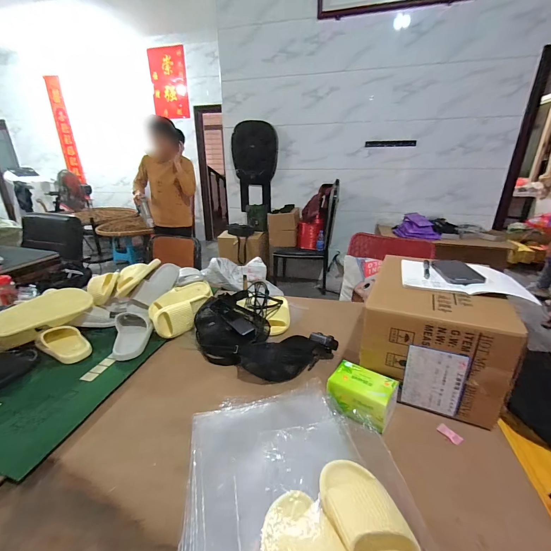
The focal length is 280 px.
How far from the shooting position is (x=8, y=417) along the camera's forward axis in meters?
0.616

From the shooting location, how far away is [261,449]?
0.523 m

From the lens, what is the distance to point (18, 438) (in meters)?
0.556

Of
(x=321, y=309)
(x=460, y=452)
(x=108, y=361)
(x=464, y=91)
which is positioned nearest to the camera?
(x=460, y=452)

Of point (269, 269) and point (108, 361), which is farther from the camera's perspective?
point (269, 269)

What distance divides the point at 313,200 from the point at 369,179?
0.546 metres

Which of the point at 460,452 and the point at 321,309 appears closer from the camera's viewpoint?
the point at 460,452

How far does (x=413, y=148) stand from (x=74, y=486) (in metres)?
2.606

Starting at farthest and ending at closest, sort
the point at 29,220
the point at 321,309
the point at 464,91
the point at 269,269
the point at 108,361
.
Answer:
the point at 269,269 → the point at 464,91 → the point at 29,220 → the point at 321,309 → the point at 108,361

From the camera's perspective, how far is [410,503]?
0.441m

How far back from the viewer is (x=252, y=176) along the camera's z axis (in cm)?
246.5

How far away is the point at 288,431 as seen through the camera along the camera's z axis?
1.848ft

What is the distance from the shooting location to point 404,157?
7.359ft

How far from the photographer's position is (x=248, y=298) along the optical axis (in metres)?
1.012

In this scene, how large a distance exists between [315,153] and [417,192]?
92.6 centimetres

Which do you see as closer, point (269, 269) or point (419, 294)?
point (419, 294)

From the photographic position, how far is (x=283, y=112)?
2.245 metres

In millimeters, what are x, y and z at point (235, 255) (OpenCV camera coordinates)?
(-362, -185, 2519)

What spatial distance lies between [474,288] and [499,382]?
20.2 cm

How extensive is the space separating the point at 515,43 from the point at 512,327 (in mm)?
2212

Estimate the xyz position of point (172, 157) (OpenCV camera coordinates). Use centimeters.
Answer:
(-68.7, -79.0, 184.6)

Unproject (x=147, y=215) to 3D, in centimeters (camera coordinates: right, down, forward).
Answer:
(-86.2, -40.3, 186.3)

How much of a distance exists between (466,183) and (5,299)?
2.827m
